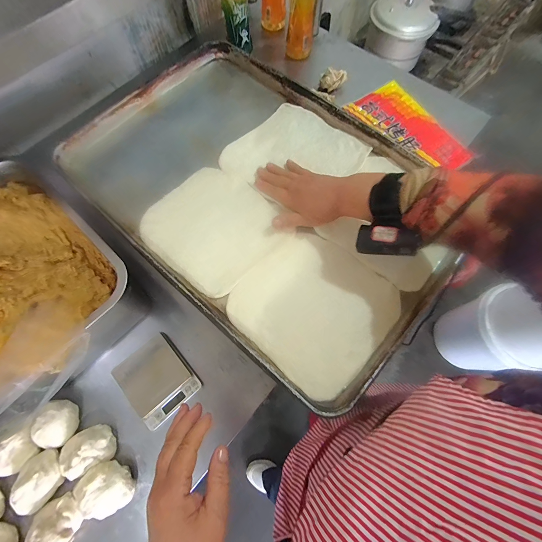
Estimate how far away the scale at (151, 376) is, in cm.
47.8
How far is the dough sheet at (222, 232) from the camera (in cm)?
44.2
